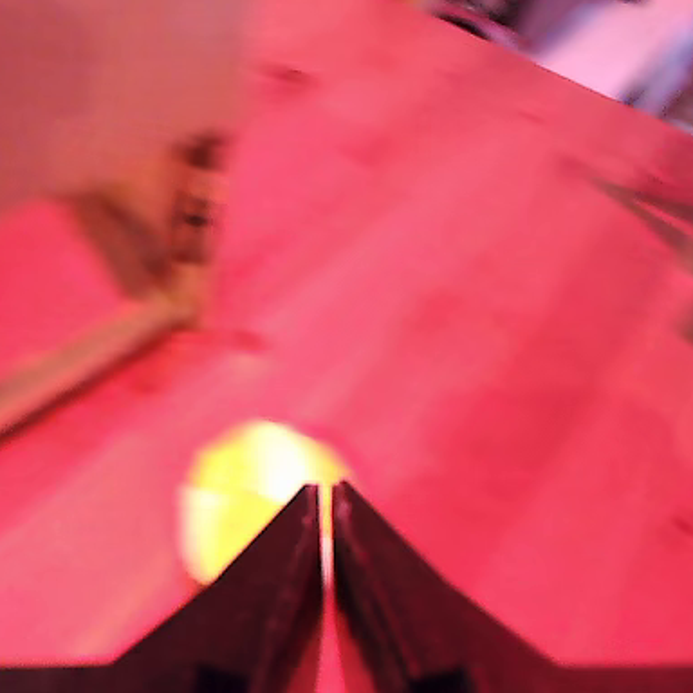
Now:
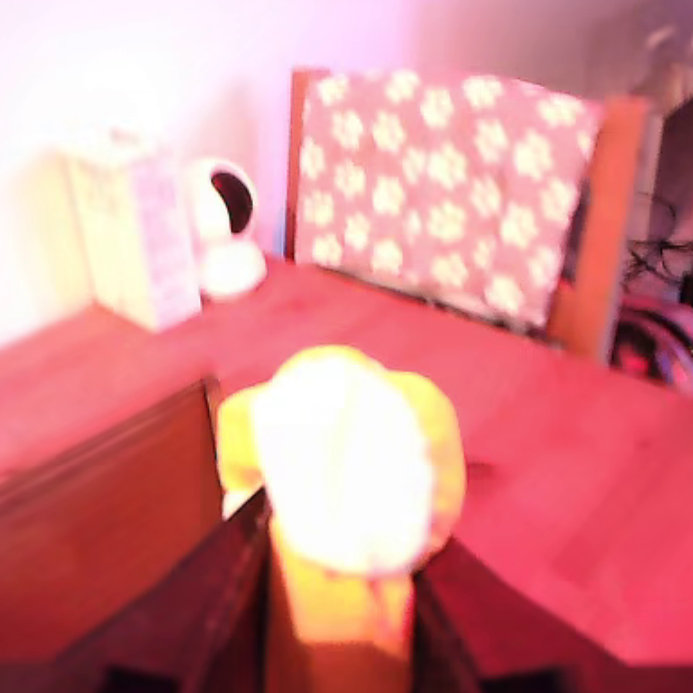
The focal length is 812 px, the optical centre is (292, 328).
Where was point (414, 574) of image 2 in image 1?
on the gripper
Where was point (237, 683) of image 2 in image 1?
on the gripper
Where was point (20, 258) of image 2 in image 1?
out of view
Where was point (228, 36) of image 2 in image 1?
out of view
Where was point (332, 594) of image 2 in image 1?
moved
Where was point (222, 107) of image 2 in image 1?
out of view
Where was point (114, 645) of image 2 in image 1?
on the gripper
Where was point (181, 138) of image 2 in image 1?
out of view
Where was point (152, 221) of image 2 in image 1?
out of view
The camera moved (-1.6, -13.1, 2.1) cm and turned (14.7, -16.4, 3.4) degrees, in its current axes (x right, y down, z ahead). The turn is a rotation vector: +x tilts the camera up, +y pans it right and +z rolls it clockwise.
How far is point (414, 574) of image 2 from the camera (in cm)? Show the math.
Same point in image 1: it moves with the camera, so can't triangulate
Depth ~ 9.5 cm
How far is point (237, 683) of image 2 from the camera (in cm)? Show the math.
Same point in image 1: it moves with the camera, so can't triangulate
Depth ~ 9.2 cm
